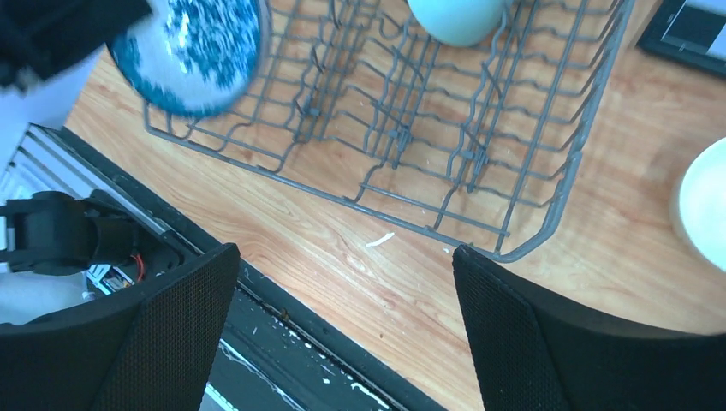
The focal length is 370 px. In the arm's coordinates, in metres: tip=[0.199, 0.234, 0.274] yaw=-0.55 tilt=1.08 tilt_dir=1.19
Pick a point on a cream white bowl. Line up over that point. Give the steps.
Cream white bowl: at (699, 192)
Going straight down, the gripper lands at: (431, 265)
Gap right in the image: about 0.218 m
Gap up in the image: about 0.053 m
Image right, in the arm's axes = (cos(yaw), sin(yaw)) = (cos(-0.55), sin(-0.55)) = (0.853, -0.523)
Image up, in the arm's axes = (-sin(yaw), cos(yaw)) = (0.523, 0.853)
Move = gap right * image right + gap up * image up = 0.218 * (0.853, -0.523) + 0.053 * (0.523, 0.853) = (0.214, -0.069) m
Goal = tip + move = (0.199, 0.234) + (0.214, -0.069) = (0.413, 0.165) m
Distance to move = sqrt(0.214^2 + (-0.069)^2) = 0.225 m
Lined up already (within 0.02 m)? 0.225 >= 0.02, so no
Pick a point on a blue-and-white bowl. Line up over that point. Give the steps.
Blue-and-white bowl: at (190, 55)
Going straight down, the gripper lands at: (431, 265)
Gap right in the image: about -0.133 m
Gap up in the image: about 0.142 m
Image right, in the arm's axes = (cos(yaw), sin(yaw)) = (cos(-0.55), sin(-0.55)) = (0.853, -0.523)
Image up, in the arm's axes = (-sin(yaw), cos(yaw)) = (0.523, 0.853)
Move = gap right * image right + gap up * image up = -0.133 * (0.853, -0.523) + 0.142 * (0.523, 0.853) = (-0.039, 0.191) m
Goal = tip + move = (0.199, 0.234) + (-0.039, 0.191) = (0.160, 0.425) m
Distance to move = sqrt((-0.039)^2 + 0.191^2) = 0.195 m
Lined up already (within 0.02 m)? 0.195 >= 0.02, so no
